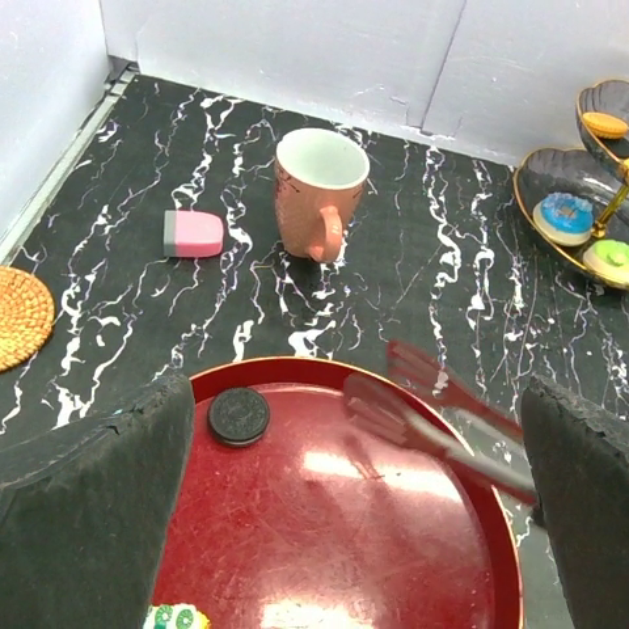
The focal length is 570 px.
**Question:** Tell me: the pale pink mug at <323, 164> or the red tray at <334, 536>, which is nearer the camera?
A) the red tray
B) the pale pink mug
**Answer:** A

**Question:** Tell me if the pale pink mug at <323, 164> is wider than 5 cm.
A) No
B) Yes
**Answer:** B

